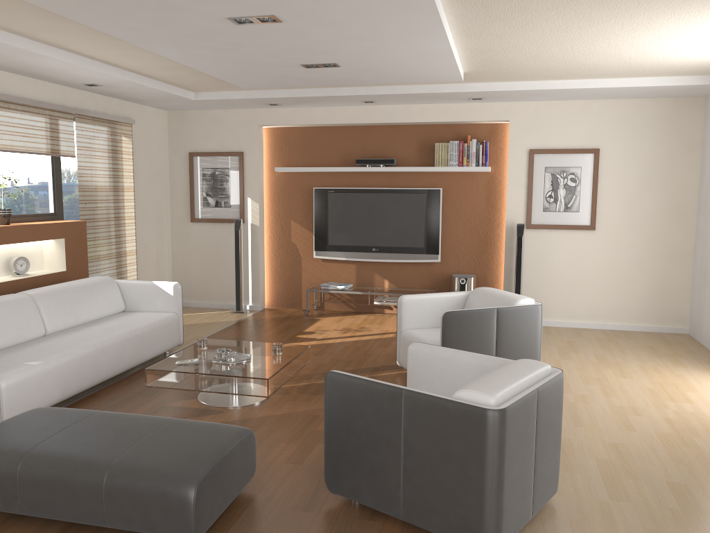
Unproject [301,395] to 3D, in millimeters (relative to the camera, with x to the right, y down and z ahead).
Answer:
(-396, 960, 4587)

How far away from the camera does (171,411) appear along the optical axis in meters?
4.24

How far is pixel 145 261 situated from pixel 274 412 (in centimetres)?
394

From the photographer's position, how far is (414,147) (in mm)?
7395

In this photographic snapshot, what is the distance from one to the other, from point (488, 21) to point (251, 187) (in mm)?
4365

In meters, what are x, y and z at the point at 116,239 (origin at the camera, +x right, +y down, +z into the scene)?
(-2.65, -0.30, 6.85)

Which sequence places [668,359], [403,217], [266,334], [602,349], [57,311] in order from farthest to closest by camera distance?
[403,217] → [266,334] → [602,349] → [668,359] → [57,311]

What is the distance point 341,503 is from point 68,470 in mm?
1250

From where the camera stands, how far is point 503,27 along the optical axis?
4060mm

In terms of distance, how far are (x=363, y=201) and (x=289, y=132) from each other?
131 centimetres

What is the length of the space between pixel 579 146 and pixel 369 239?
8.62 ft

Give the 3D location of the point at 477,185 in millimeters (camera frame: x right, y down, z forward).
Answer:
(1448, -956, 7276)

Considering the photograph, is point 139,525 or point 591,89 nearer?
point 139,525

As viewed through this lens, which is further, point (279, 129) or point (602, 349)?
point (279, 129)

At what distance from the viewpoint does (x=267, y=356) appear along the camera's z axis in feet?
14.9

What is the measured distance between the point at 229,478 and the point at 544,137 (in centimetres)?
536

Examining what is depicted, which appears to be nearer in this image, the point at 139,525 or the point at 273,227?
the point at 139,525

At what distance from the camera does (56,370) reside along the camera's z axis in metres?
4.14

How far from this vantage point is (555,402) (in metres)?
2.88

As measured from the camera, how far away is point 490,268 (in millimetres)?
7354

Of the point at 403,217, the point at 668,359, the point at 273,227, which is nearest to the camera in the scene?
the point at 668,359

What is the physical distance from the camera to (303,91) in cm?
656

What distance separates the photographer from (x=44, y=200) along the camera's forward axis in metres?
6.12
